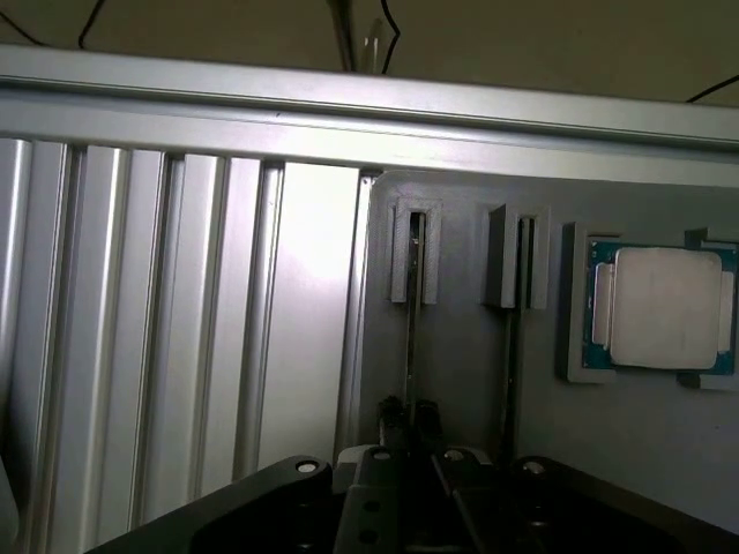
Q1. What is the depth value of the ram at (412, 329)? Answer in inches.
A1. 6.5

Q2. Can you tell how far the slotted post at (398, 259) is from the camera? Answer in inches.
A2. 5.9

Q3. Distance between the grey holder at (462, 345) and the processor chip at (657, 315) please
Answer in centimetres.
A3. 6.7

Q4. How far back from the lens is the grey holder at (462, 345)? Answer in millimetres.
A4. 170

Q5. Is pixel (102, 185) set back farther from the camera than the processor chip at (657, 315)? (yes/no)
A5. yes

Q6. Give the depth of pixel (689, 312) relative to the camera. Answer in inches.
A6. 6.1

